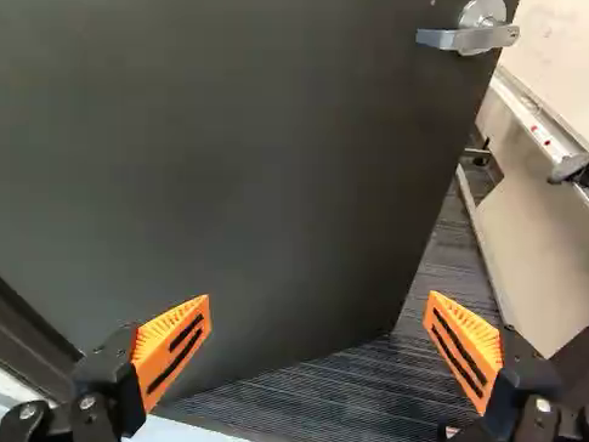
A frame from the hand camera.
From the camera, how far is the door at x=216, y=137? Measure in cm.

46.0

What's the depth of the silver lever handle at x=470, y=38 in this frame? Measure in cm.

38.9

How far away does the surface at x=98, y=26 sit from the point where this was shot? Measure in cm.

34.7

